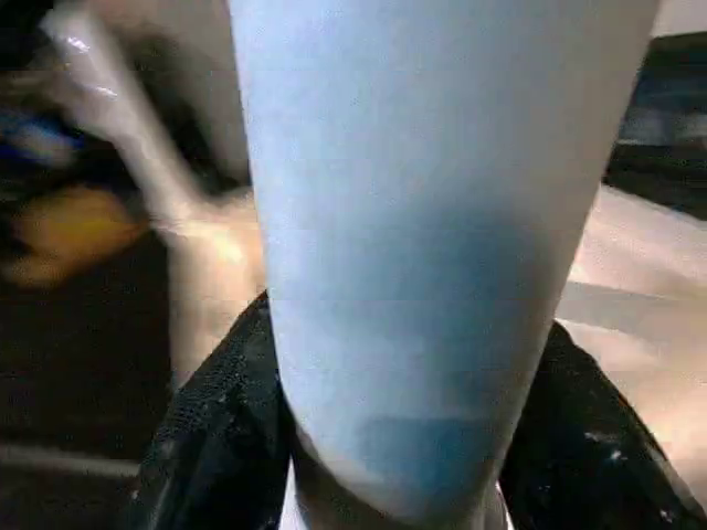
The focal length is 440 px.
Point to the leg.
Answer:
(442,220)

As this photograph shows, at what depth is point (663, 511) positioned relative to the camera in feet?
0.176
